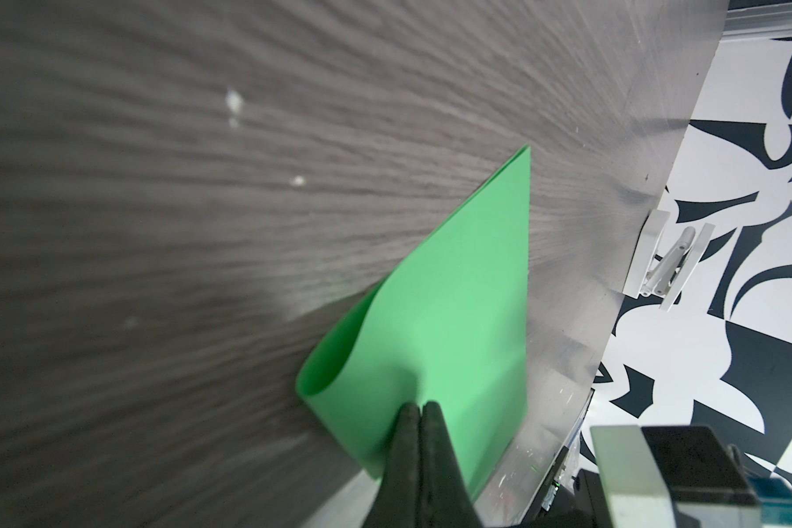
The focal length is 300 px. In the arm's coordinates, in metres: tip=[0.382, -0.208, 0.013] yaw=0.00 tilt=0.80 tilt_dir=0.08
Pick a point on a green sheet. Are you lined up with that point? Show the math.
Green sheet: pixel (428, 339)
Going straight down, the gripper lands at: (405, 416)
Gap right in the picture ≈ 0.009 m
Gap up in the picture ≈ 0.025 m
Picture right, in the arm's axes = (cos(yaw), sin(yaw)) = (cos(0.00), sin(0.00)) = (1.000, 0.000)
Picture up, in the arm's axes = (-sin(yaw), cos(yaw)) = (0.000, 1.000)
Move = gap right × picture right + gap up × picture up = 0.009 × (1.000, 0.000) + 0.025 × (0.000, 1.000) = (0.009, 0.025) m
New position = tip + move = (0.382, -0.208) + (0.009, 0.025) = (0.391, -0.183) m
Distance to move = √(0.009² + 0.025²) = 0.027 m
Lined up (within 0.02 m)? 0.027 ≥ 0.02, so no
